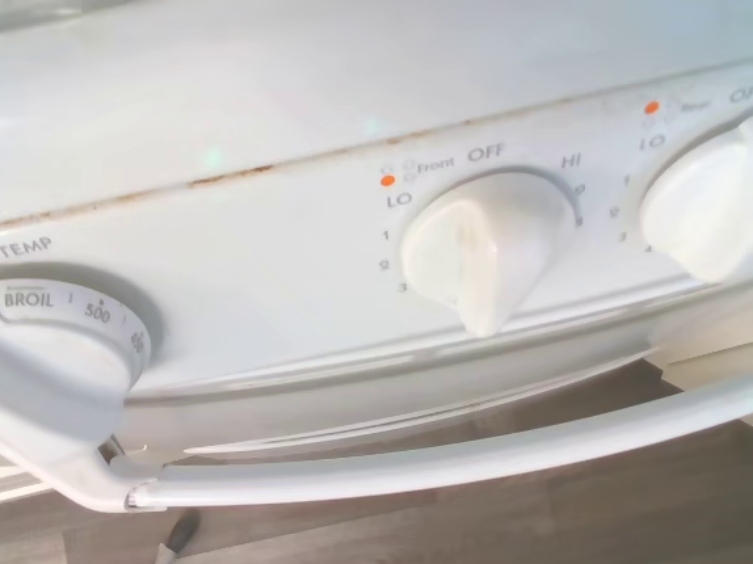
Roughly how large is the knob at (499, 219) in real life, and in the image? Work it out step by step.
Physical size ≈ 4.8 cm
Opposite edges: (436, 301), (536, 174)
Size in pixels = √((536 - 436)² + (301 - 174)²) = 162 px
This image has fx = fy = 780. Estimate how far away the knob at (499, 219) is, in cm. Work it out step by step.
Distance = focal length × physical size / size in pixels = 780 × 4.8 / 162 = 23.1 cm
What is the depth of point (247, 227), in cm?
21.1
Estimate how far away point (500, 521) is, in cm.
106.8
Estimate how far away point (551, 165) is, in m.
0.215
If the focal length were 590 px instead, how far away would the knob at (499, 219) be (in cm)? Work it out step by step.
Distance = focal length × physical size / size in pixels = 590 × 4.8 / 162 = 17.5 cm
